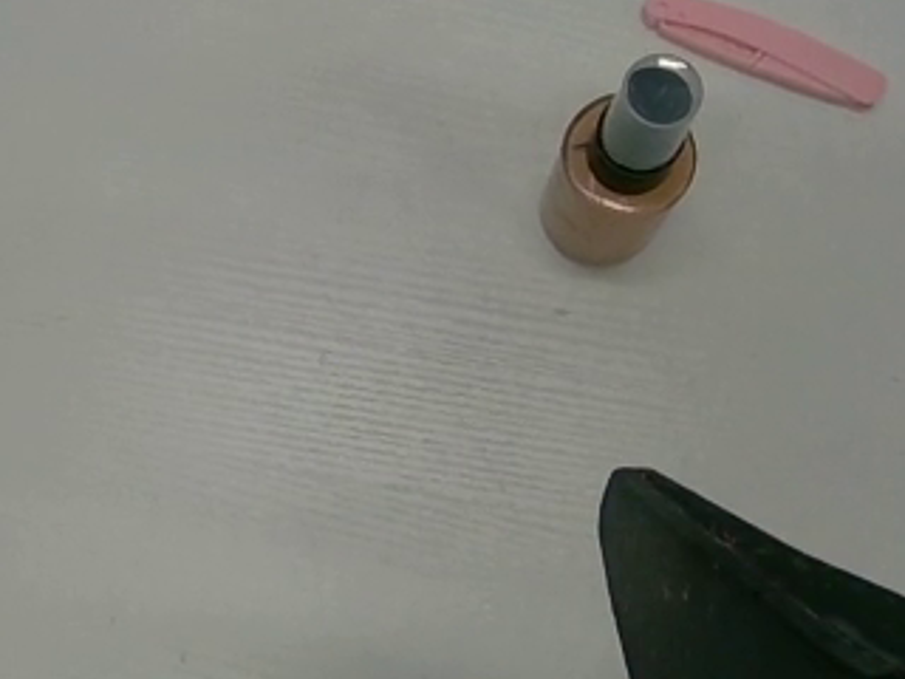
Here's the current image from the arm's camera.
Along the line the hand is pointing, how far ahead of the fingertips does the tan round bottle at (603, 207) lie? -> 139 mm
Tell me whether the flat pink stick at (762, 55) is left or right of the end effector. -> Right
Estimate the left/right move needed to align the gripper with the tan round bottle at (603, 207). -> 82 mm to the right
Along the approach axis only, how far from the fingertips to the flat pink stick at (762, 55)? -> 217 mm
